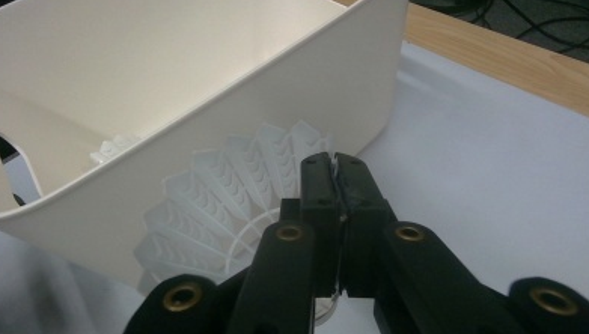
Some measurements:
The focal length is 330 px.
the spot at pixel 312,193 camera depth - 8.5 cm
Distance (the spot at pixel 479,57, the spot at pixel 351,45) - 26.0 cm
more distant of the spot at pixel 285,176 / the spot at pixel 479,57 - the spot at pixel 479,57
